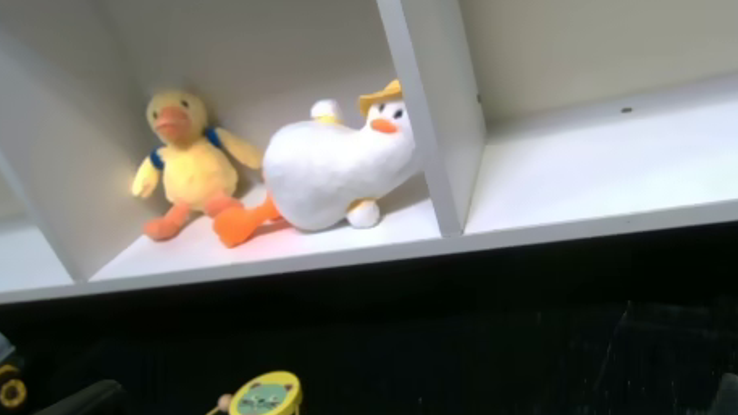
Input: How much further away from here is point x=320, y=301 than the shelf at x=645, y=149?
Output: 4.7 inches.
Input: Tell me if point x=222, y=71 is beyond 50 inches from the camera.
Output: No.
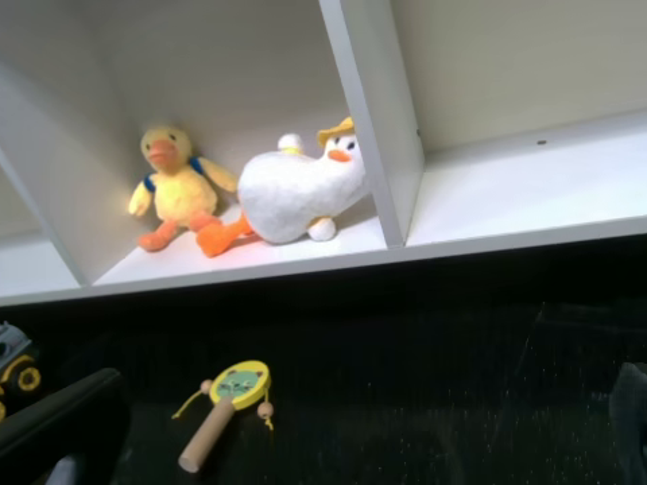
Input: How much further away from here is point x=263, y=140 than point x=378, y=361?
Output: 5.9 inches.
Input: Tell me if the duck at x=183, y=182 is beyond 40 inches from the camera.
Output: No.
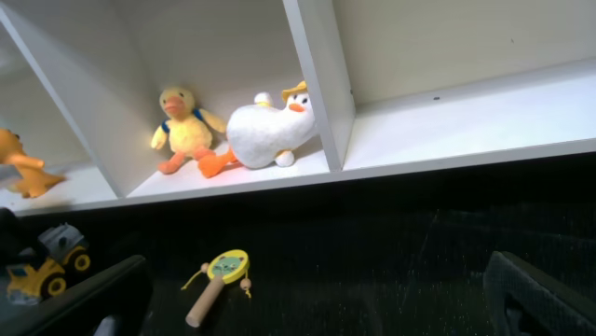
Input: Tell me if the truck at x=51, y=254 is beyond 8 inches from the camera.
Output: Yes.
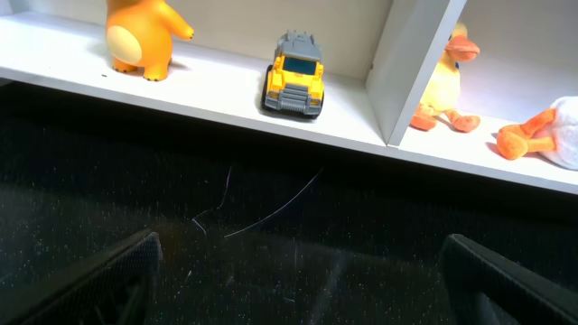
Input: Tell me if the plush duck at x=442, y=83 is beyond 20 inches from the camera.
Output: No.
